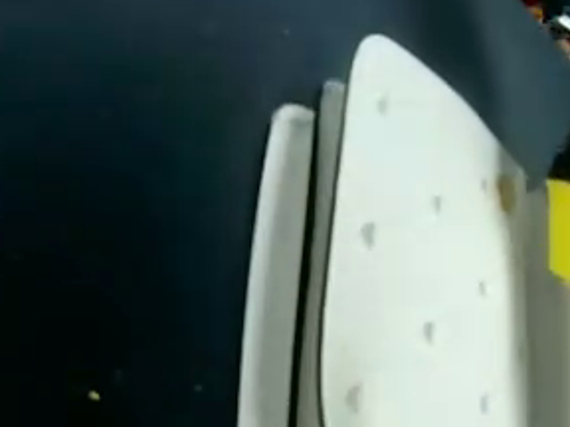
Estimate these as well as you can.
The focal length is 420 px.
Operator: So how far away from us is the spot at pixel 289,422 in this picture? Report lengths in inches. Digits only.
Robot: 5.4
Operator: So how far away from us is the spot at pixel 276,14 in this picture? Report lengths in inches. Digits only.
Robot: 8.6
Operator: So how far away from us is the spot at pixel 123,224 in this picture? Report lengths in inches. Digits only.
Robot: 5.4
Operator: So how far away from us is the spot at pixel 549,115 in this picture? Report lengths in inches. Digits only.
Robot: 15.1
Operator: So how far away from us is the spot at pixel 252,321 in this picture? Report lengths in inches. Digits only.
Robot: 5.8
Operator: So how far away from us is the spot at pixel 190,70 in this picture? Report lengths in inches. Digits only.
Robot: 6.9
